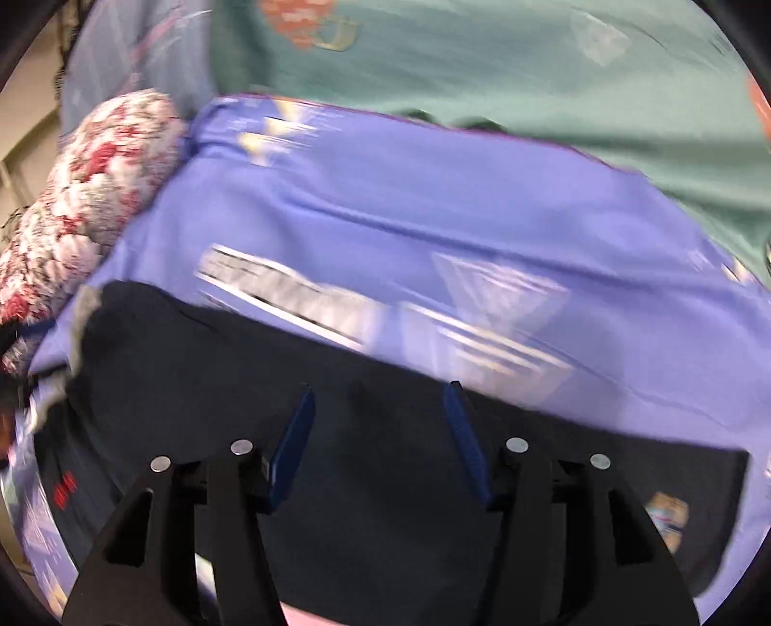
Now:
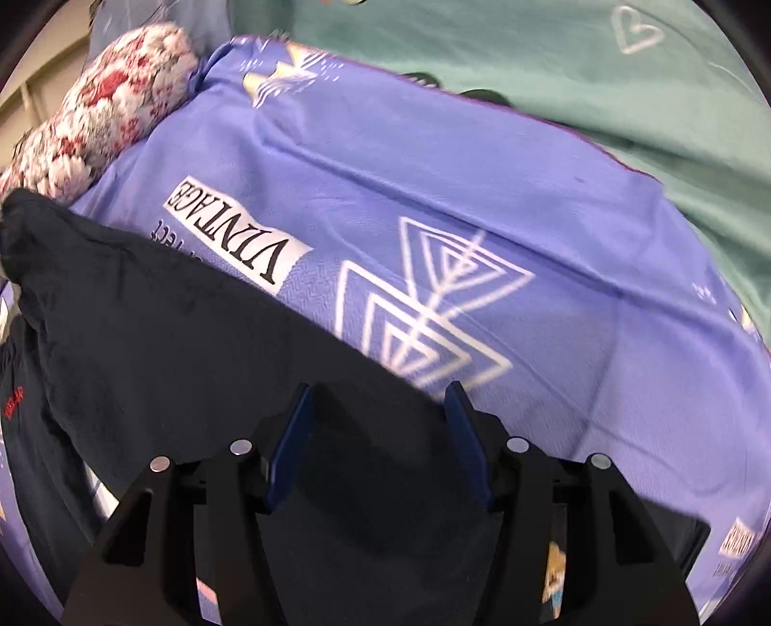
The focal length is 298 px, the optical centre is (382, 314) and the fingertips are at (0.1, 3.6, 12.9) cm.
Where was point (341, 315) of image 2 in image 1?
[413, 349]
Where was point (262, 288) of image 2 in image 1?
[337, 343]
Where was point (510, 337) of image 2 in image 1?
[564, 344]
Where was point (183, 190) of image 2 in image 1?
[214, 257]
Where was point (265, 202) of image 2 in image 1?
[308, 261]
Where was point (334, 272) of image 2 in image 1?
[393, 313]
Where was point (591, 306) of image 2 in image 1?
[619, 303]
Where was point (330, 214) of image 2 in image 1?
[374, 263]
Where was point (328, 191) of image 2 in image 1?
[365, 242]
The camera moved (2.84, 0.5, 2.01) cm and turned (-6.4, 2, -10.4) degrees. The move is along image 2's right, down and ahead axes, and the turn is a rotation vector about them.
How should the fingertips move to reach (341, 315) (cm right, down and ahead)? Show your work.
In image 1: (413, 349)
Lens distortion: small
With the camera's turn undone = (413, 349) rotated by (6.4, -2, 10.4) degrees = (399, 320)
Disparity in x = 399 - 341 = 58 px
Pixels from centre = 399 - 382 = 17 px
Depth = (focal length × move right - pixels from centre × move ahead) / disparity = (298 × 2.84 - 17 × 2.01) / 58 = (846.32 - 34.17) / 58 = 812.15 / 58 = 14.0 cm
Right of the camera = (x - centre x) × depth / focal length = (341 - 382) × 14.0 / 298 = -1.9 cm
Down from the camera = (y - centre y) × depth / focal length = (315 - 314) × 14.0 / 298 = 0.0 cm
From the fingertips = (right, down, depth) - fingertips = (-1.9, 0.0, 14.0) - (0.1, 3.6, 12.9) = (-2.0, -3.6, 1.1) cm
Between the fingers? no
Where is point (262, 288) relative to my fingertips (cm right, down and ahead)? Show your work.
In image 1: (337, 343)
Lens distortion: too large to triangulate
Depth ≈ 15.0 cm
Right of the camera ≈ -6.4 cm
Down from the camera ≈ -1.4 cm
From the fingertips = (right, down, depth) - fingertips = (-6.4, -1.4, 15.0) - (0.1, 3.6, 12.9) = (-6.5, -5.0, 2.1) cm
Between the fingers? no
